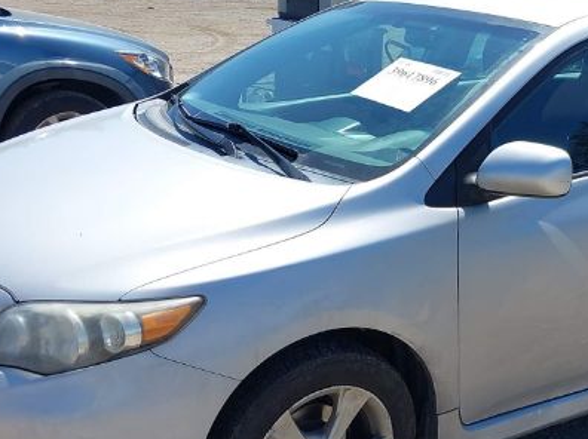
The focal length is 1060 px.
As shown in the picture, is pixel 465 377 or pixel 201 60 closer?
pixel 465 377

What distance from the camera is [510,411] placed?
3.54m

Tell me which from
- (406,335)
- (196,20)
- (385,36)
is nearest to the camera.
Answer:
(406,335)

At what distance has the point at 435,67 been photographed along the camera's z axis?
12.3 feet

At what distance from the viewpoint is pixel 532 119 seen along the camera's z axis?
3538mm

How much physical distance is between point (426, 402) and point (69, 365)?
45.7 inches

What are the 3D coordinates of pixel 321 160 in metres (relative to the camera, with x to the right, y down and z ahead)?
(0.09, -0.19, 3.50)

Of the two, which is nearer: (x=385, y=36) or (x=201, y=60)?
(x=385, y=36)

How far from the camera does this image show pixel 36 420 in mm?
2797

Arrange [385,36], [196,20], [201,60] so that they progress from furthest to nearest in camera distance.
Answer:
[196,20], [201,60], [385,36]

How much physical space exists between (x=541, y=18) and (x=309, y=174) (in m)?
1.10

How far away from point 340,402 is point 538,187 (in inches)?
34.9

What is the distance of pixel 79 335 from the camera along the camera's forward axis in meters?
2.84

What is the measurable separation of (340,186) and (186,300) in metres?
0.68

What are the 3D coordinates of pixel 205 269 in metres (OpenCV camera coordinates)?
(-0.24, 0.14, 2.95)

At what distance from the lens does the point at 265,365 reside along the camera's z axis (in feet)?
9.88

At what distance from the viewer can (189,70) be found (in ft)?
44.7

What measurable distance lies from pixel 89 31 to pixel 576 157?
4319 mm

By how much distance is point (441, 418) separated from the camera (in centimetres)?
338

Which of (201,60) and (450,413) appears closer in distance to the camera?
(450,413)

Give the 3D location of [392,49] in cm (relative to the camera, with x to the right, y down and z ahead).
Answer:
(37, -63, 402)

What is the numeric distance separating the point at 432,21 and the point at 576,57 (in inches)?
24.4

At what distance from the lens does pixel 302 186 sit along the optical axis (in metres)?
3.31
